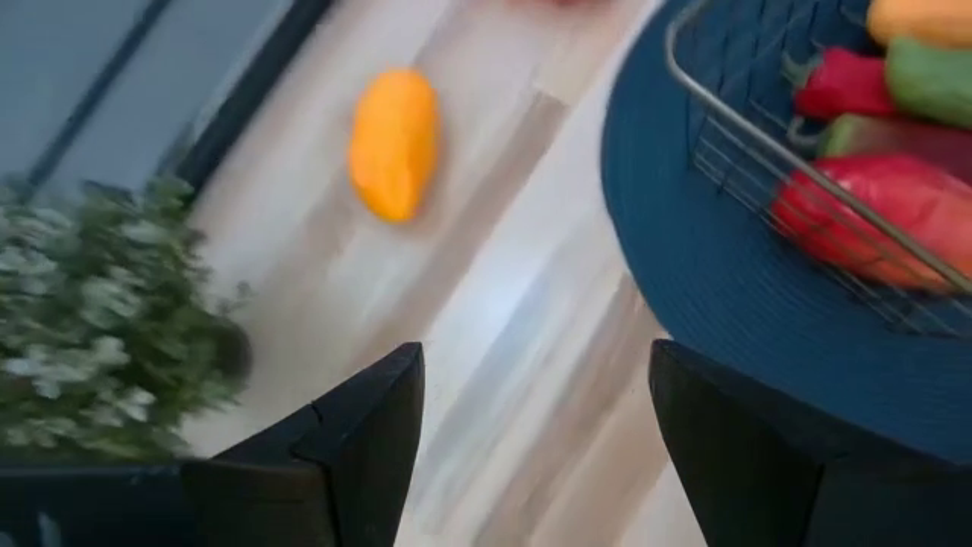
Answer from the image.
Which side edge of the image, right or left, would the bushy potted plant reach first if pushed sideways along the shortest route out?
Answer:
Left.
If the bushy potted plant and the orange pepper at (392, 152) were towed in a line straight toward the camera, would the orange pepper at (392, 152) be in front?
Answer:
No.
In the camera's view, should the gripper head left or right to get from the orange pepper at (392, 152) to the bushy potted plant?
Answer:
Left.
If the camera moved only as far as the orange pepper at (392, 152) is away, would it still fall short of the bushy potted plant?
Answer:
No.
